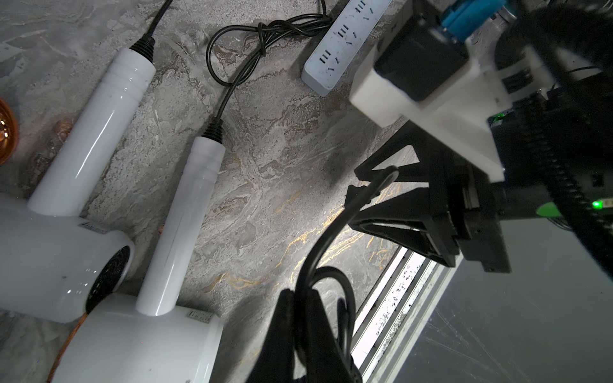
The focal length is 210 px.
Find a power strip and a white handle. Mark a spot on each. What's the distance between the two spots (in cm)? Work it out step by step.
Power strip: at (333, 55), depth: about 26.5 cm
White handle: at (167, 270), depth: about 20.3 cm
Offset in the image plane: about 28.0 cm
Depth offset = 26.5 - 20.3 = 6.2 cm
Straight-line distance = sqrt(offset in the image plane^2 + depth offset^2) = sqrt(28.0^2 + 6.2^2) = 28.7 cm
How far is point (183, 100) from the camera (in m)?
0.252
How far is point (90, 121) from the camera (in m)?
0.201
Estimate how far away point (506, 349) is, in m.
0.315
